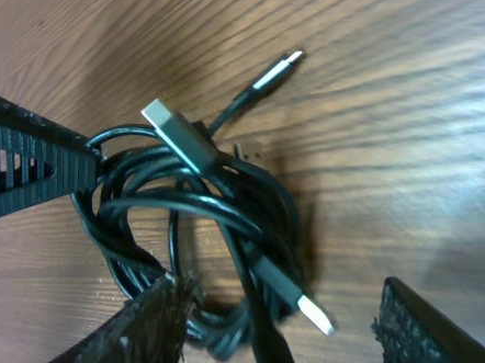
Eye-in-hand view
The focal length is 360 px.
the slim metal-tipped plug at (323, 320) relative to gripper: right by 1.4 cm, then down by 5.2 cm, then forward by 3.8 cm
